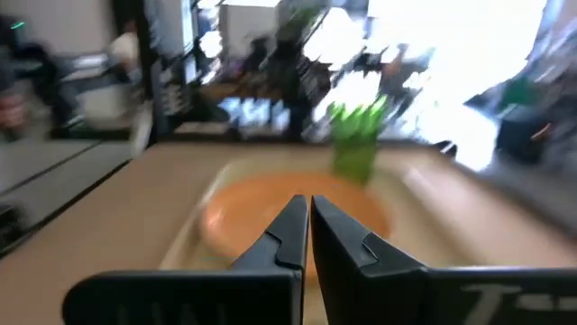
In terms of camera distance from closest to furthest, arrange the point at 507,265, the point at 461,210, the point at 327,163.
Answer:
the point at 507,265
the point at 461,210
the point at 327,163

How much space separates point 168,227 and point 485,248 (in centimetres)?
40.9

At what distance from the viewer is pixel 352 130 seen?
48.8 cm

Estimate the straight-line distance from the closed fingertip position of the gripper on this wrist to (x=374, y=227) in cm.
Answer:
29.5

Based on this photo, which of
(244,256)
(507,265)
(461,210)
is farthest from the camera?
(461,210)

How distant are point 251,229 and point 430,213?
10.52 inches

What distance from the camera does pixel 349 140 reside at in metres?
0.499

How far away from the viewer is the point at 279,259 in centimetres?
6.1

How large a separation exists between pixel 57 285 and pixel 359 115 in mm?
452

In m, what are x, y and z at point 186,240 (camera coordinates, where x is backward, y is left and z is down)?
(-0.361, 0.126, 0.096)

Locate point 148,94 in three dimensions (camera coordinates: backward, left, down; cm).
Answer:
(-77.7, 37.4, -18.4)

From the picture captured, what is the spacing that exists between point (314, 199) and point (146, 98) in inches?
31.66

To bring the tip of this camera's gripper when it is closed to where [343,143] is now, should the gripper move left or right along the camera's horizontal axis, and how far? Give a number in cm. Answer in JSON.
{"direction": "right", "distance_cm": 8.5}

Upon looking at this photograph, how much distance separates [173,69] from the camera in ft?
2.623

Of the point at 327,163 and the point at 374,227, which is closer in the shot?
the point at 374,227

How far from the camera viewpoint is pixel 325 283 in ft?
0.277

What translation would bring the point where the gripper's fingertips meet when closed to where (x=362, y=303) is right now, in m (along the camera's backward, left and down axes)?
(0.054, -0.004, 0.008)

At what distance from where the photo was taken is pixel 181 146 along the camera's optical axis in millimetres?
670

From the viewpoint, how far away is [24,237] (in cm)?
36.5

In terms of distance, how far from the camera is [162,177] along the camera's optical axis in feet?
1.712

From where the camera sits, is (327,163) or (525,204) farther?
(327,163)

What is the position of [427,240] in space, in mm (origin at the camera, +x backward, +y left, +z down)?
(-370, -178, 98)

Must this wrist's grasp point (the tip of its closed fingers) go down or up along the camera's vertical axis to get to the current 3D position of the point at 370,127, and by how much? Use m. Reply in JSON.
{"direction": "up", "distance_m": 0.077}

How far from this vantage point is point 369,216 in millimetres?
400

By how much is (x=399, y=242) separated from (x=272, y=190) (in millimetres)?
200

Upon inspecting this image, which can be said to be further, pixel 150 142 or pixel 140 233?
pixel 150 142

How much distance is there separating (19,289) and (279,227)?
37.9 cm
